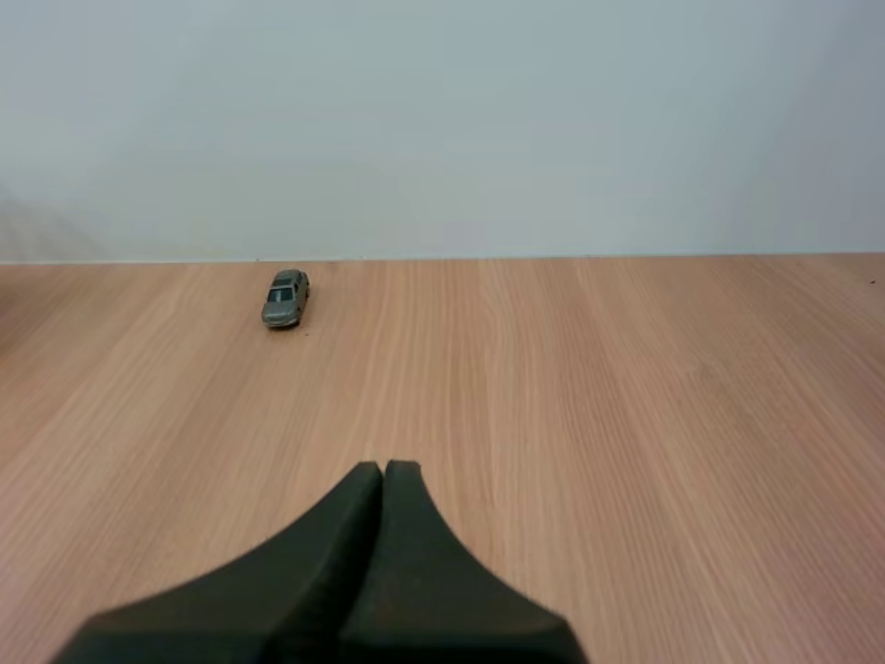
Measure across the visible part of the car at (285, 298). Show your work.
Actual size ≈ 2.8 cm
Opposite edges: (268, 293), (305, 306)
Apparent size = √((305 − 268)² + (306 − 293)²) = 39 px
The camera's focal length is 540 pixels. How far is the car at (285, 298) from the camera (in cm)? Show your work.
Distance = focal length × actual size ÷ apparent size = 540 × 2.8 ÷ 39 = 38.8 cm
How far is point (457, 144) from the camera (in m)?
0.431
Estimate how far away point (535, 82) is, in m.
0.403
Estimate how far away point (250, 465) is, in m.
0.290
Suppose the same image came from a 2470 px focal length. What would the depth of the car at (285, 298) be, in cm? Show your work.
Distance = focal length × actual size ÷ apparent size = 2470 × 2.8 ÷ 39 = 177.3 cm
